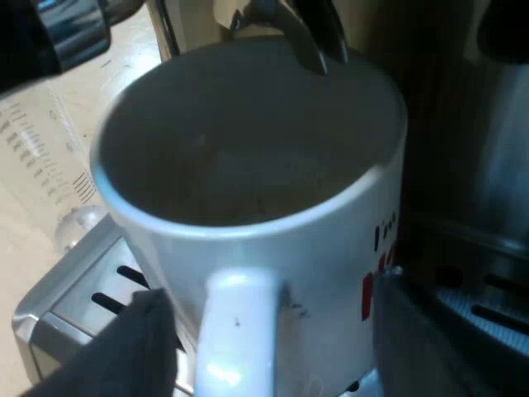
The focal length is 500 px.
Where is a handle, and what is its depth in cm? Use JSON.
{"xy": [240, 331], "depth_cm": 10.2}
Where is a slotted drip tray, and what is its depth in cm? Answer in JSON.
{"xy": [74, 289], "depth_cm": 22.1}
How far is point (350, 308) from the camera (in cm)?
14.3
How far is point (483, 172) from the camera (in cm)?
18.8
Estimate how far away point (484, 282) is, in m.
0.20
